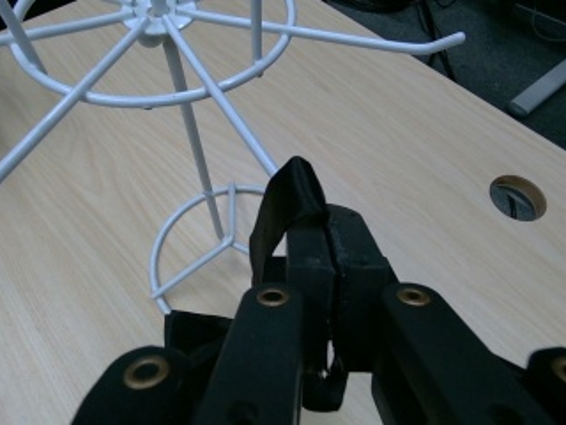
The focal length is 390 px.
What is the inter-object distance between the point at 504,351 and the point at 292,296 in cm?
27.3

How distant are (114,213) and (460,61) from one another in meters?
1.496

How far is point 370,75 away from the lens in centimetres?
42.9

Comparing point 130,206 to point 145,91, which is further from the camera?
point 145,91

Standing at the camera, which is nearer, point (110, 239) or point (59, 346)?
point (59, 346)

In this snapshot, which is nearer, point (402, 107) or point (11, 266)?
point (11, 266)

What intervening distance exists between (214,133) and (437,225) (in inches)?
8.94

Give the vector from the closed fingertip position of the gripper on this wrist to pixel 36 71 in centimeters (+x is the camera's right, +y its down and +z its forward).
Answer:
(-8.8, -5.1, 0.9)

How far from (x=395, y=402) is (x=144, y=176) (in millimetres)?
331

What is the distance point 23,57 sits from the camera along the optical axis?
0.123m

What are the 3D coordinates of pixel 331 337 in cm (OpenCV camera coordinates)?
(1.1, 2.7, 8.3)

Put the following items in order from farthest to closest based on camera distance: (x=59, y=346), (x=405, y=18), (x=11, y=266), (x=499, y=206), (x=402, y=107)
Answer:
(x=405, y=18) > (x=402, y=107) > (x=499, y=206) > (x=11, y=266) > (x=59, y=346)

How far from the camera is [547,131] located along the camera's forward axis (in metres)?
1.244

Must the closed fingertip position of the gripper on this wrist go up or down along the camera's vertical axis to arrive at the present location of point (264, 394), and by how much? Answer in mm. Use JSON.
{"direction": "down", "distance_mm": 18}

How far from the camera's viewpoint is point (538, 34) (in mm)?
1517

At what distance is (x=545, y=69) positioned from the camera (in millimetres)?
1409

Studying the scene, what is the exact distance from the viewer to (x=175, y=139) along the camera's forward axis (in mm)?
380

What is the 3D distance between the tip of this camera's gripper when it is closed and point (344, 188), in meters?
0.244

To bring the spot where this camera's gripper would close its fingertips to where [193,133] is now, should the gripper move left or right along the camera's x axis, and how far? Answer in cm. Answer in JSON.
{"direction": "left", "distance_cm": 5.5}

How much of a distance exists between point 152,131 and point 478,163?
319 mm

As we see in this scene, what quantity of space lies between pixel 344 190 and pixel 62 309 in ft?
0.815

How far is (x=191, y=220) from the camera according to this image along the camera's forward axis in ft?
1.090

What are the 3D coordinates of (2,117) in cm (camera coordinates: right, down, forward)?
(-28.9, -9.8, 39.6)

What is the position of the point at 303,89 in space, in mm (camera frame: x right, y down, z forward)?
(22, -134, 418)

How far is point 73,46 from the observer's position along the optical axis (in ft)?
1.497

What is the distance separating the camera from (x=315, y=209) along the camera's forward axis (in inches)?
3.76

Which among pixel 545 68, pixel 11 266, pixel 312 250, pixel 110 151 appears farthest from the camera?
pixel 545 68
